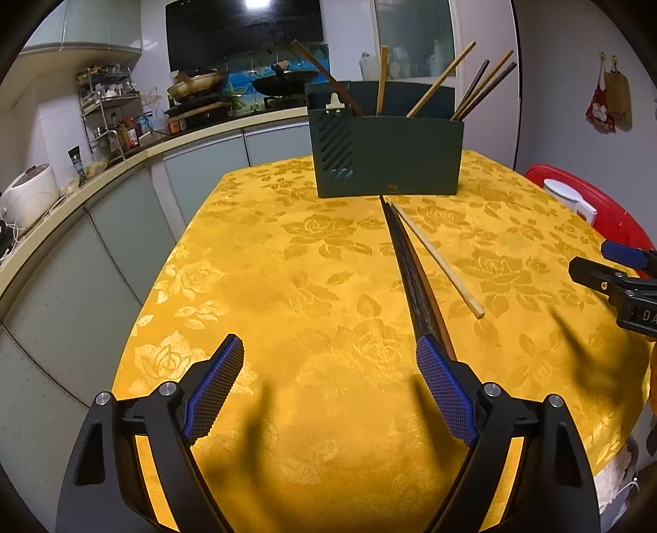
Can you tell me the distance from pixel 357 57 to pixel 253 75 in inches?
24.38

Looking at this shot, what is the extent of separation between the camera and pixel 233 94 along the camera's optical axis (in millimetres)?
1124

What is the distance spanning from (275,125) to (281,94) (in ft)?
0.919

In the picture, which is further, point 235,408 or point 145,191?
point 145,191

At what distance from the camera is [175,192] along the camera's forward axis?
0.918m

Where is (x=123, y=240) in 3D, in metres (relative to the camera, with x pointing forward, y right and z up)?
(0.646, -0.690, 0.106)

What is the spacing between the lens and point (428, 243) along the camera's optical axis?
237mm

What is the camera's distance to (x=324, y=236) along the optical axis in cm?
27.0

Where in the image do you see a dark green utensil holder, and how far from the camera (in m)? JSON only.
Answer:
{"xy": [388, 154], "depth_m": 0.301}

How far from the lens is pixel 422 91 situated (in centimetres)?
27.0

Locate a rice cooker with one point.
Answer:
(27,199)

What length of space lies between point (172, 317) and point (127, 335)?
655mm

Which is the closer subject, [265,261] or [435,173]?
[265,261]

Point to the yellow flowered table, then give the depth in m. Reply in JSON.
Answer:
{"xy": [288, 267], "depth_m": 0.234}

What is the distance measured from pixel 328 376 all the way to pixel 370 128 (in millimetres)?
284

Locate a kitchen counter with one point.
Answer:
(101,182)

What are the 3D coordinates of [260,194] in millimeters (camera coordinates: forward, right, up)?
(390, -110, 126)

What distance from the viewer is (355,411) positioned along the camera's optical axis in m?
0.128

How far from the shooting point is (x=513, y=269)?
7.88 inches

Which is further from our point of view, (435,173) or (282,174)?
(282,174)

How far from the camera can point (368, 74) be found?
1.100m
